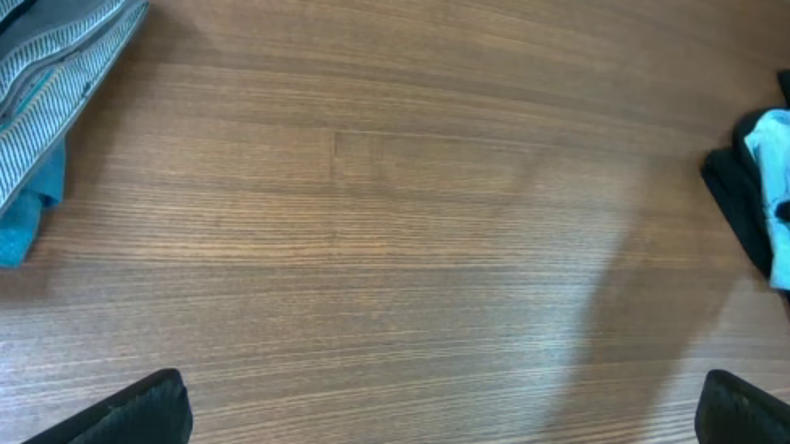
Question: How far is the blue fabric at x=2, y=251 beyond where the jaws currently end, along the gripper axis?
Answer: Along the gripper's pointing direction, the blue fabric at x=2, y=251 lies ahead of the fingertips by 164 millimeters.

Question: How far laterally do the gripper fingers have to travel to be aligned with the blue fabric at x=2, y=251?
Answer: Seen from the wrist camera, the blue fabric at x=2, y=251 is offset from the fingertips by 234 millimeters left.

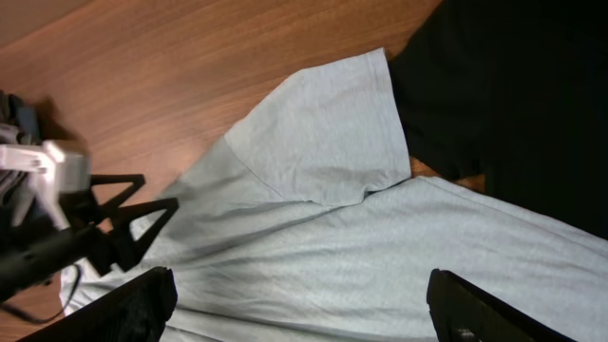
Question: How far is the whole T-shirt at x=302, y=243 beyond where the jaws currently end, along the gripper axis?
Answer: Along the gripper's pointing direction, the whole T-shirt at x=302, y=243 lies ahead of the fingertips by 223 millimeters.

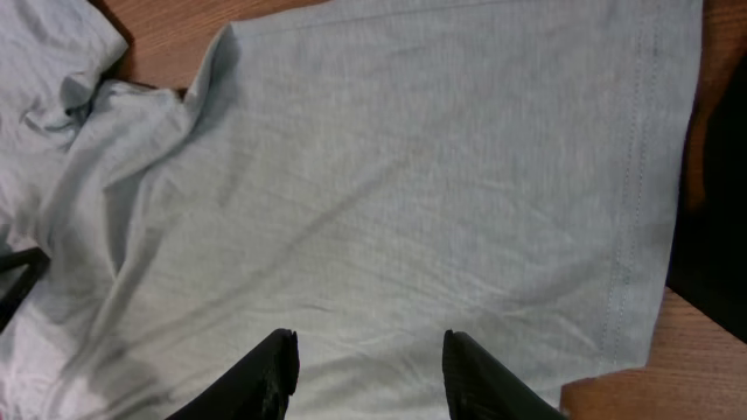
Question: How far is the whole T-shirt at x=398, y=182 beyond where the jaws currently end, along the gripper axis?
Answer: Along the gripper's pointing direction, the whole T-shirt at x=398, y=182 lies ahead of the fingertips by 139 millimeters.

